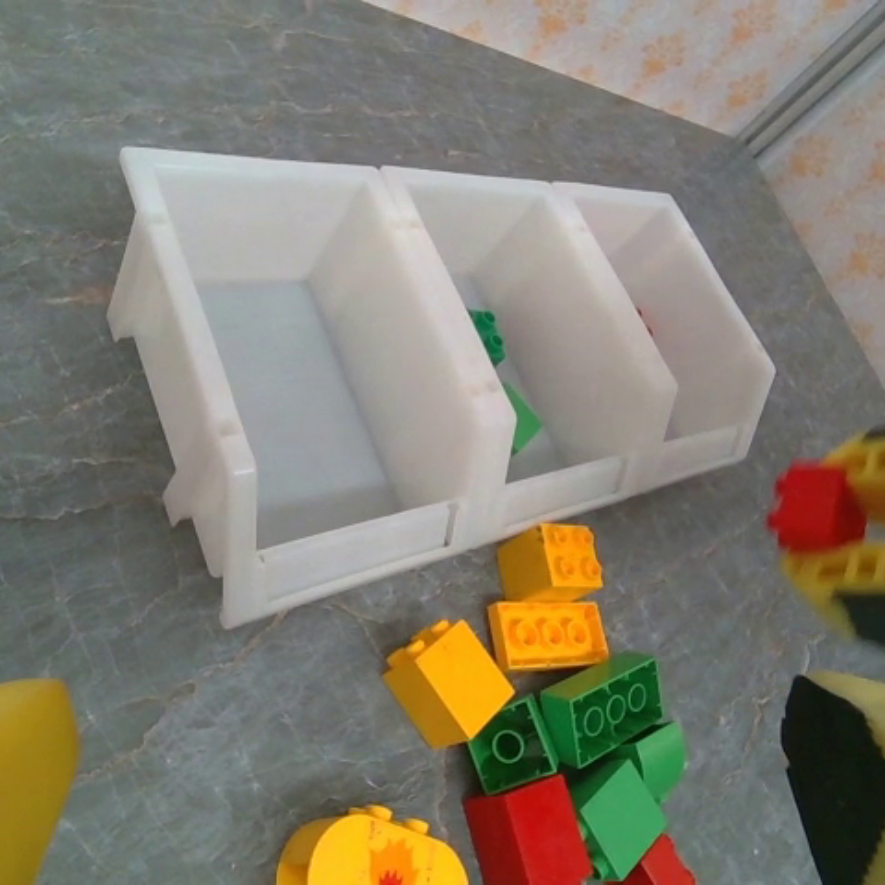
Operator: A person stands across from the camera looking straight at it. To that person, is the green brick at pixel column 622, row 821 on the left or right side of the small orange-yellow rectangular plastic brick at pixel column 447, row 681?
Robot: left
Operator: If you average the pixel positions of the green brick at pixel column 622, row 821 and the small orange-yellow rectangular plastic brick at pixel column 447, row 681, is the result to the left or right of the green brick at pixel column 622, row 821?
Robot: left
